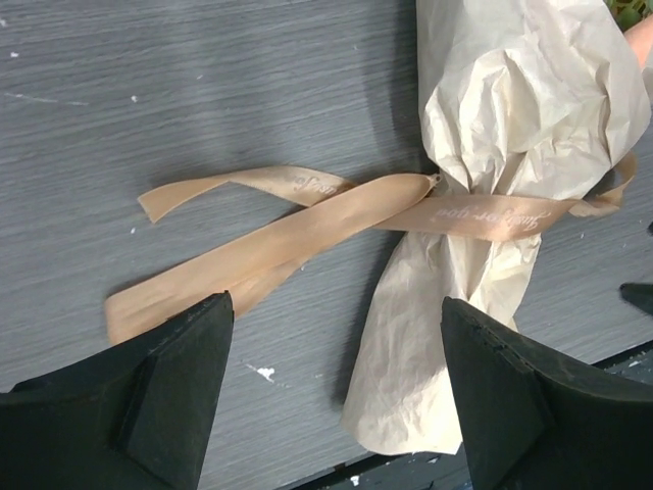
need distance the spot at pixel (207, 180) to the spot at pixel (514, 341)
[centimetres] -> approx. 20.4 cm
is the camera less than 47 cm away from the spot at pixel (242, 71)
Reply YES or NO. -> YES
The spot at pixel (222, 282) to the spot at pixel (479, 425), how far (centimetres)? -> approx. 19.9 cm
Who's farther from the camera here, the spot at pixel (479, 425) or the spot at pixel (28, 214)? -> the spot at pixel (28, 214)
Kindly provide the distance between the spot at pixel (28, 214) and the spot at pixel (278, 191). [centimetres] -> approx. 13.5 cm
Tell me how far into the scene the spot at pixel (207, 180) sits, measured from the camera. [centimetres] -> approx. 25.8 cm
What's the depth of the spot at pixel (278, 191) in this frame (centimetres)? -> approx. 26.5 cm
